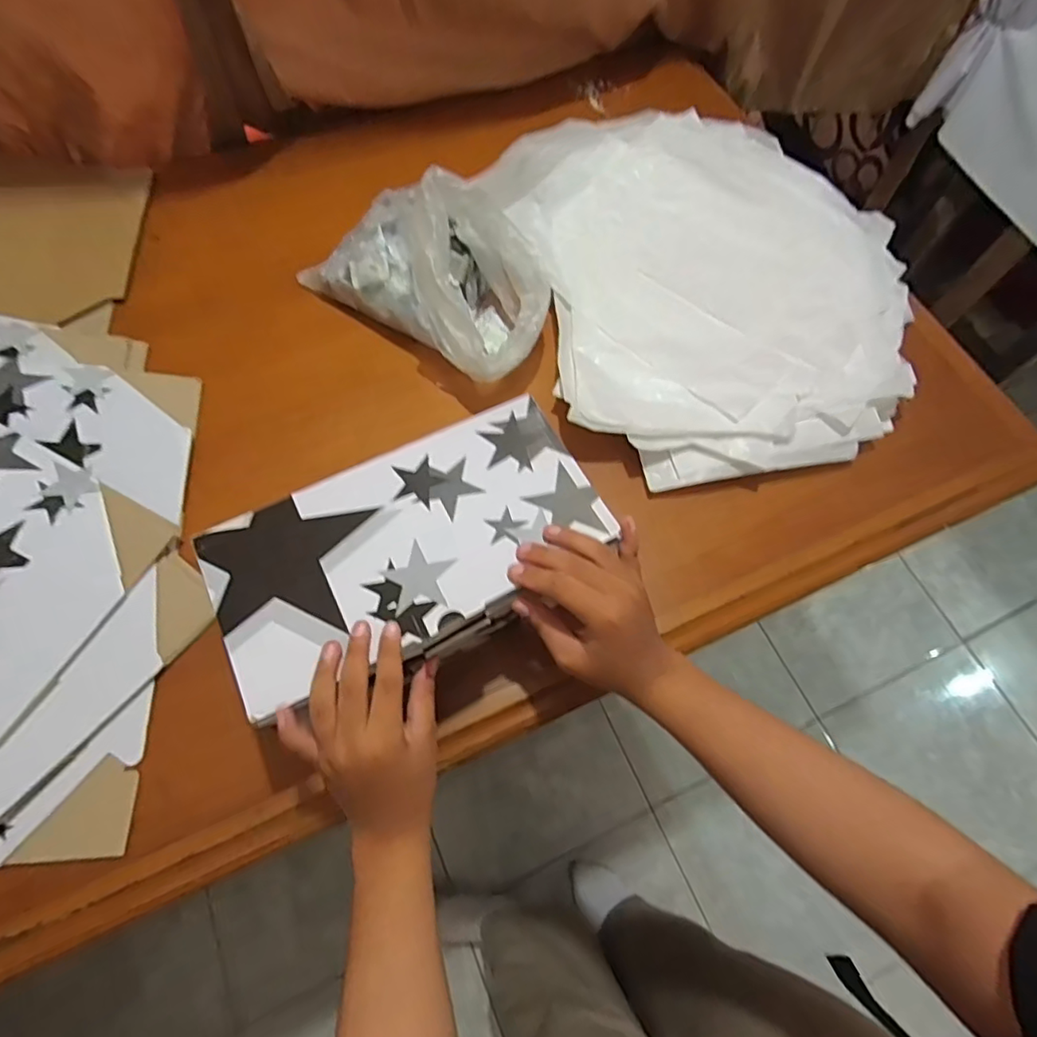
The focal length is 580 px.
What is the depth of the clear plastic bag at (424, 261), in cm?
58.2
